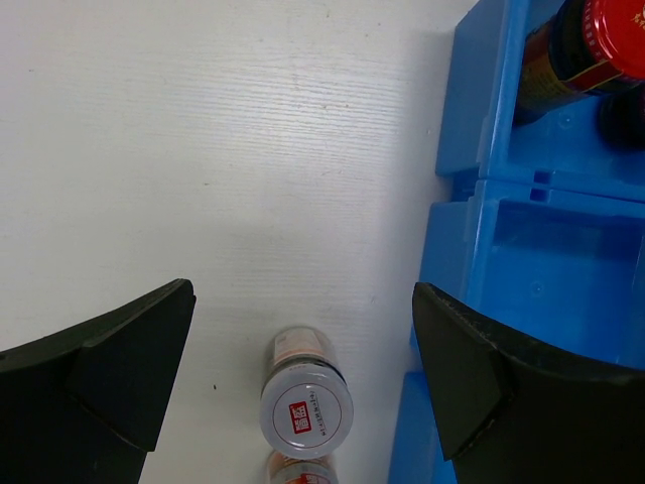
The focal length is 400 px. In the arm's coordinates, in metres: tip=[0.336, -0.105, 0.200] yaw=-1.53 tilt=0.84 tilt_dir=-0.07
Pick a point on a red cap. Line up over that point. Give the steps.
Red cap: at (612, 22)
Spot straight below the gripper: (282, 253)
Gap right in the image: about 0.161 m
Gap up in the image: about 0.128 m
Image right, in the arm's axes = (cos(yaw), sin(yaw)) = (cos(-1.53), sin(-1.53)) = (0.041, -0.999)
Image up, in the arm's axes = (-sin(yaw), cos(yaw)) = (0.999, 0.041)
Move = gap right * image right + gap up * image up = 0.161 * (0.041, -0.999) + 0.128 * (0.999, 0.041) = (0.134, -0.156) m
Goal = tip + move = (0.336, -0.105) + (0.134, -0.156) = (0.470, -0.261) m
Distance to move = sqrt(0.134^2 + (-0.156)^2) = 0.206 m
Lined up already (within 0.02 m)? 0.206 >= 0.02, so no
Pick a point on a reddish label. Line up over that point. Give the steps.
Reddish label: at (298, 410)
Spot straight below the gripper: (282, 253)
Gap right in the image: about 0.007 m
Gap up in the image: about -0.093 m
Image right, in the arm's axes = (cos(yaw), sin(yaw)) = (cos(-1.53), sin(-1.53)) = (0.041, -0.999)
Image up, in the arm's axes = (-sin(yaw), cos(yaw)) = (0.999, 0.041)
Move = gap right * image right + gap up * image up = 0.007 * (0.041, -0.999) + (-0.093) * (0.999, 0.041) = (-0.093, -0.011) m
Goal = tip + move = (0.336, -0.105) + (-0.093, -0.011) = (0.243, -0.116) m
Distance to move = sqrt((-0.093)^2 + (-0.011)^2) = 0.094 m
Lined up already (within 0.02 m)? 0.094 >= 0.02, so no
